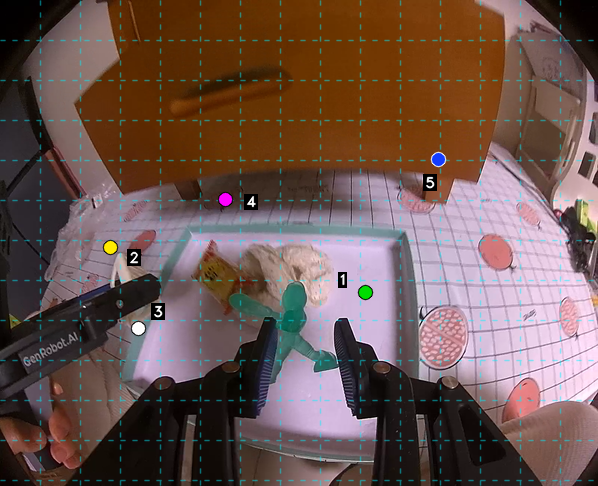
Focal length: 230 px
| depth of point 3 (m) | 0.21 |
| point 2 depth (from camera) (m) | 0.36 |
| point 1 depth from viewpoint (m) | 0.23 |
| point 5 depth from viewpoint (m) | 0.14 |
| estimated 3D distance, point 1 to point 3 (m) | 0.27 |
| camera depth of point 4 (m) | 0.37 |
